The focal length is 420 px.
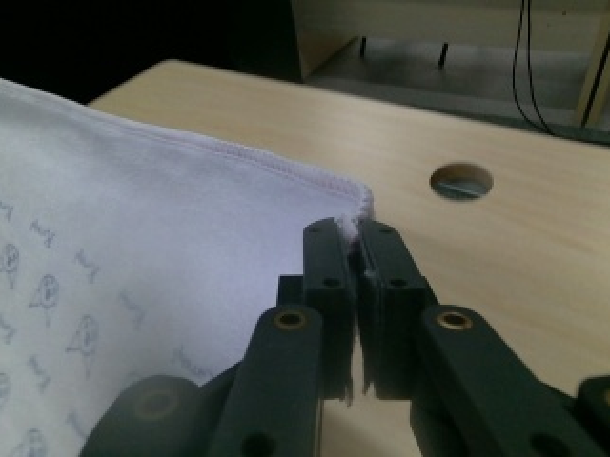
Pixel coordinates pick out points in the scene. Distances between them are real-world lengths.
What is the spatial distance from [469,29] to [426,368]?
4.969 feet

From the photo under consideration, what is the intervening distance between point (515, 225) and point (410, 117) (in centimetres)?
17.2

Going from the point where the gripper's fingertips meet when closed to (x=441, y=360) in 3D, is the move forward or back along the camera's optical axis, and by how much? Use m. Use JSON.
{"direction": "back", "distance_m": 0.050}

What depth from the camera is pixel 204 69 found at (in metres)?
0.620

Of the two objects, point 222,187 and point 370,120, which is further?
point 370,120

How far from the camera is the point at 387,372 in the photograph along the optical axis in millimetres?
79

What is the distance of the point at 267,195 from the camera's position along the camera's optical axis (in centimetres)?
15.3

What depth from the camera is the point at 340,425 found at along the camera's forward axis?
227mm

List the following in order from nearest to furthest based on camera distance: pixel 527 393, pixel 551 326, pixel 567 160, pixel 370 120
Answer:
pixel 527 393, pixel 551 326, pixel 567 160, pixel 370 120

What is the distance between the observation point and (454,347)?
0.206ft

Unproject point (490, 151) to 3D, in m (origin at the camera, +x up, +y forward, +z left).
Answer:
(0.067, 0.358, -0.162)

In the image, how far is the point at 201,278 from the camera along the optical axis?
16.1cm

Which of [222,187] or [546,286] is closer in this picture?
[222,187]

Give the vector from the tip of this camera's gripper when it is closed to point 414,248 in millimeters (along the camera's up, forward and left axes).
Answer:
(-8, 189, -70)

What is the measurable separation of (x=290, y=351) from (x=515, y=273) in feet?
0.820

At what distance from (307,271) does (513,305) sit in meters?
0.215

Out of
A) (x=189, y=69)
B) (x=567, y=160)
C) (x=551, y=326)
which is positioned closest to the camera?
(x=551, y=326)

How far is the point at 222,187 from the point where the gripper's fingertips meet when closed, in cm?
7.0

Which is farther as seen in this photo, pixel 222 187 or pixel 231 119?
pixel 231 119

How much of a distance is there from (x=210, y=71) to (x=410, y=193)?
0.407 metres

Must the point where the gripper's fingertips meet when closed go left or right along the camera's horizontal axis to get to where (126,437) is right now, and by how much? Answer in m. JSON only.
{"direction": "left", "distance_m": 0.032}

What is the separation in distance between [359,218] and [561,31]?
139.5 centimetres

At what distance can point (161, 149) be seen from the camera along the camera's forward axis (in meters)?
0.181

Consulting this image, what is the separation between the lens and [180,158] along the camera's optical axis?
17.5cm

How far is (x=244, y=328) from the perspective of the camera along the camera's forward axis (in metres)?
0.138

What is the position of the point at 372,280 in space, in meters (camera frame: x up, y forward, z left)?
(-0.010, 0.083, -0.013)

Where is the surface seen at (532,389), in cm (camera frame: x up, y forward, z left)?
(-2.1, 5.3, -3.0)
